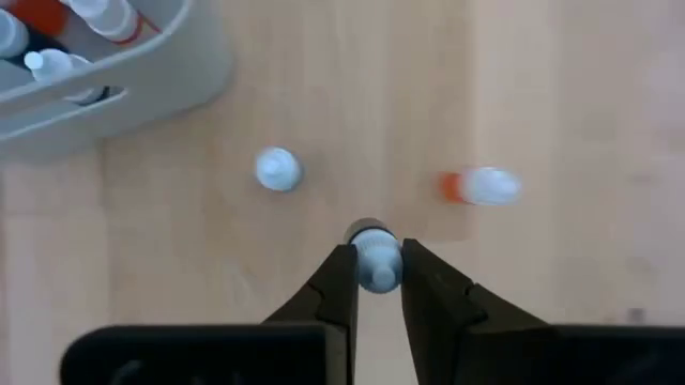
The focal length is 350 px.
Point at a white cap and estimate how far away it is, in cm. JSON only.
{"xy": [276, 165], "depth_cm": 14.5}
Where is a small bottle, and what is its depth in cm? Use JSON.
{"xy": [486, 186], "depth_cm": 15.0}
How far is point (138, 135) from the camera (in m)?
0.166
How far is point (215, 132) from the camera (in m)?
0.169
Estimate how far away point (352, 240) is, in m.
0.109
